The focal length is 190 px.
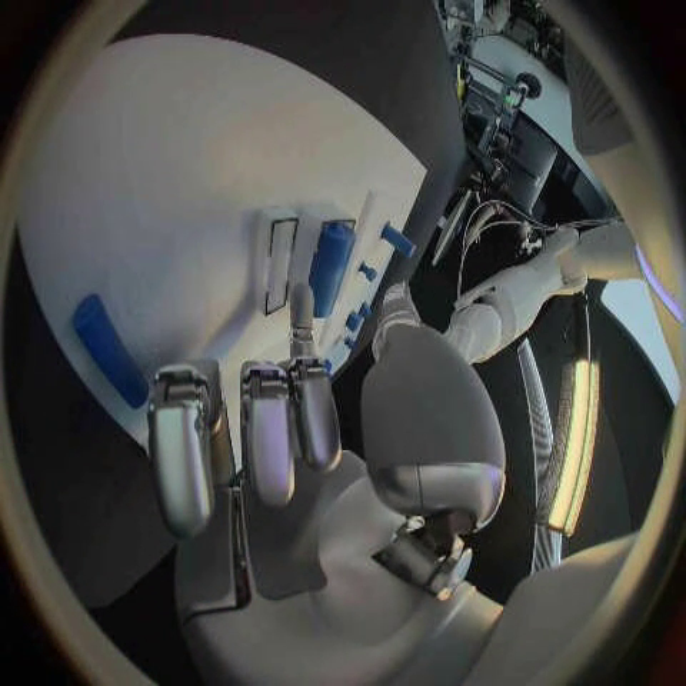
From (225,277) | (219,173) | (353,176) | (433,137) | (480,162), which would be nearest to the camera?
(219,173)

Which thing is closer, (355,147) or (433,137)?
(355,147)

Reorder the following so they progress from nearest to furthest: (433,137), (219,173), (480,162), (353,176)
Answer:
(219,173)
(353,176)
(433,137)
(480,162)

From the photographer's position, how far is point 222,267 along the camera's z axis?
0.301ft

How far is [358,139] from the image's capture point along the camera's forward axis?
11.3 centimetres

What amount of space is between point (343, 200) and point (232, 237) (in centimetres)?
9.6

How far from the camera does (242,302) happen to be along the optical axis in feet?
0.387

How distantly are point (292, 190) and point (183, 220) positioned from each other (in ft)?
0.210

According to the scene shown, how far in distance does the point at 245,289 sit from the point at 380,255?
0.211 metres

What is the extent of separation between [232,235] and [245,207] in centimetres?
1.3

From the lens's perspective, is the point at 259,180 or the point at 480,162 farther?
the point at 480,162

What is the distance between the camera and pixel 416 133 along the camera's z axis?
0.538ft

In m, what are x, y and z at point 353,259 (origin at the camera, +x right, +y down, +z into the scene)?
(0.016, -0.071, 0.202)

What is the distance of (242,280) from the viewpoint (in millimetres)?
108

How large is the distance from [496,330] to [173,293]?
430 millimetres

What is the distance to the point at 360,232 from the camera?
18.6 cm

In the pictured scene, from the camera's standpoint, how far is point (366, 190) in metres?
0.159

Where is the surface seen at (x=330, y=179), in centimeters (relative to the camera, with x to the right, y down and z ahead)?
(-0.6, -9.3, 11.9)

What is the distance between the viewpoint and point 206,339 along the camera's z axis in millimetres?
106

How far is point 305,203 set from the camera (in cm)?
11.4

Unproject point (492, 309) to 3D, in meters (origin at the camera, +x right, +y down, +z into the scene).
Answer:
(0.289, -0.048, 0.294)

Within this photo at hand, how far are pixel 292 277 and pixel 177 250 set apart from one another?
0.075 meters

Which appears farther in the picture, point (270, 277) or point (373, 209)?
point (373, 209)
